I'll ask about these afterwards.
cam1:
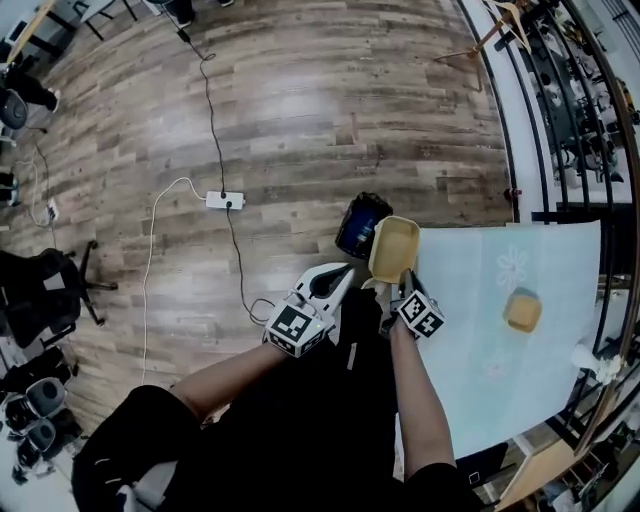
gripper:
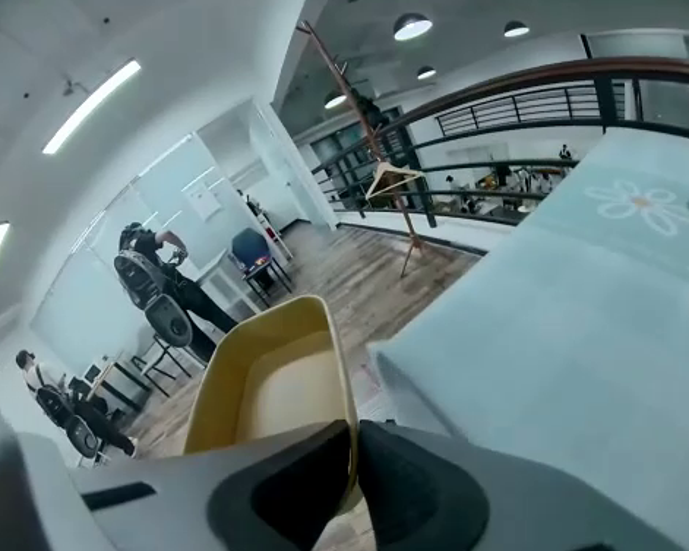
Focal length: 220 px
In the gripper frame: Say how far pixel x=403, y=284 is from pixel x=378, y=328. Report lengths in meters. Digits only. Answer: 0.40
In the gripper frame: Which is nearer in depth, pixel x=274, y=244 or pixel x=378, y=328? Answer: pixel x=378, y=328
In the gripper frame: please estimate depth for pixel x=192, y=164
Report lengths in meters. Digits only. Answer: 2.61
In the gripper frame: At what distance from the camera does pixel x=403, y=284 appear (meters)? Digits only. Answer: 1.52
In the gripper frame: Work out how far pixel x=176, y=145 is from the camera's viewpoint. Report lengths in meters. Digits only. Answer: 2.45
